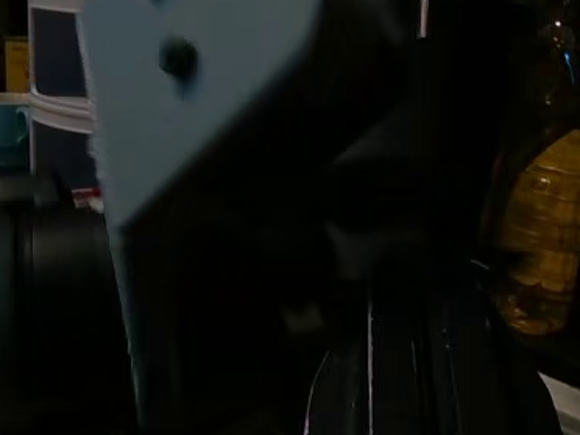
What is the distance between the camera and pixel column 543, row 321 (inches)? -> 17.5
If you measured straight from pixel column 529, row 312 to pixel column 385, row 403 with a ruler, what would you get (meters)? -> 0.420
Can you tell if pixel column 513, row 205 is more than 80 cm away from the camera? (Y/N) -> N
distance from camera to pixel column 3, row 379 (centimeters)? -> 13.1
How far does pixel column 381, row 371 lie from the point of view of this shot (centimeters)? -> 7.2
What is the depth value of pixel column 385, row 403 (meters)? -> 0.069
